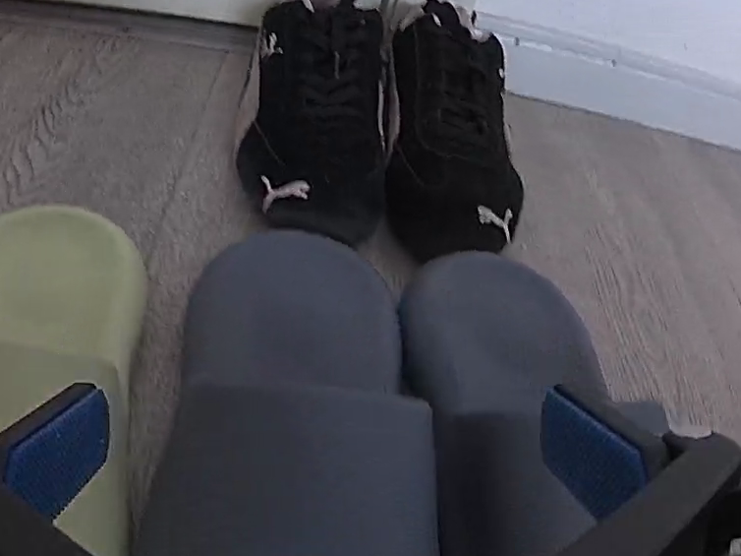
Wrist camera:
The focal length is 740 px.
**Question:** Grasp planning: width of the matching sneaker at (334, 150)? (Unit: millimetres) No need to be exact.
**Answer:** ~174 millimetres

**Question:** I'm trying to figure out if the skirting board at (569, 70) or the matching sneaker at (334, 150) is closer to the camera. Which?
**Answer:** The matching sneaker

